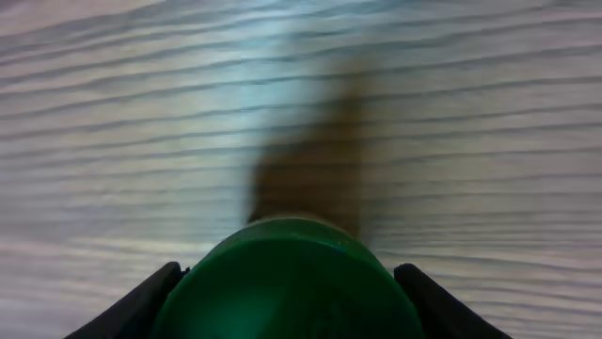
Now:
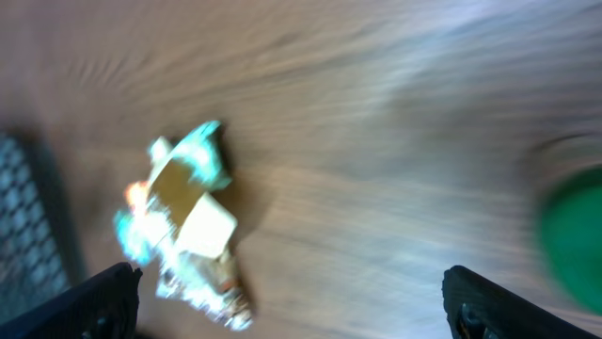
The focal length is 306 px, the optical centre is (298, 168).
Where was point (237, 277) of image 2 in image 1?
out of view
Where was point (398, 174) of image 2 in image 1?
[118, 224]
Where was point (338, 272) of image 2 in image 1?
out of view
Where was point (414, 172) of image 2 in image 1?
[138, 220]
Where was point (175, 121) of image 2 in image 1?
out of view
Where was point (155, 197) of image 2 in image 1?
out of view
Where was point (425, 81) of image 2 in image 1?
[118, 88]
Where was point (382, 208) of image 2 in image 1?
[111, 272]
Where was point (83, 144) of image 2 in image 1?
out of view
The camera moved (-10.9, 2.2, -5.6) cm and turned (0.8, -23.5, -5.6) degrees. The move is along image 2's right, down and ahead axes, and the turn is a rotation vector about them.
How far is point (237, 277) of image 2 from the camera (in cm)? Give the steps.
In image 1: out of view, so can't triangulate
Estimated depth ≈ 39.0 cm
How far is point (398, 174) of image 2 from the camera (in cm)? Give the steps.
In image 1: (118, 224)
Lens distortion: small
With the camera's turn undone = (118, 224) rotated by (-0.8, 23.5, 5.6) degrees = (256, 211)
Parallax in x = 256 - 398 = -142 px
Pixels from centre = 256 - 298 = -42 px
Depth = (focal length · move right - pixels from centre · move ahead) / parallax = (306 · (-10.9) - (-42) · (-5.6)) / (-142) = (-3335.4 - 235.2) / (-142) = -3570.6 / (-142) = 25.1 cm
